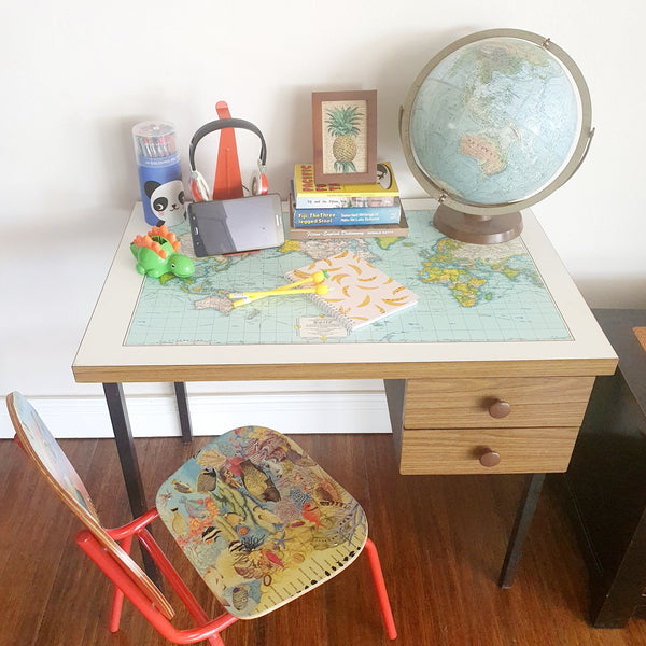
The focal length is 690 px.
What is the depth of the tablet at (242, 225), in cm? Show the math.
Opposite edges: (190, 230), (282, 220)
True span ≈ 18.7 cm
Span in pixels = √((282 - 190)² + (230 - 220)²) = 93 px
Distance = focal length · true span / span in pixels = 690 · 18.7 / 93 = 138.7 cm
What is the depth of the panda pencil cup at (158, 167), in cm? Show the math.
Opposite edges: (153, 121), (168, 226)
True span ≈ 22.3 cm
Span in pixels = √((168 - 153)² + (226 - 121)²) = 106 px
Distance = focal length · true span / span in pixels = 690 · 22.3 / 106 = 145.2 cm
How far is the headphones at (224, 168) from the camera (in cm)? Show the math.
Opposite edges: (228, 117), (228, 200)
True span ≈ 16.8 cm
Span in pixels = 200 - 117 = 83 px
Distance = focal length · true span / span in pixels = 690 · 16.8 / 83 = 139.7 cm
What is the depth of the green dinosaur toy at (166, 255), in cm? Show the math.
Opposite edges: (135, 263), (194, 263)
True span ≈ 11.0 cm
Span in pixels = 194 - 135 = 59 px
Distance = focal length · true span / span in pixels = 690 · 11.0 / 59 = 128.6 cm
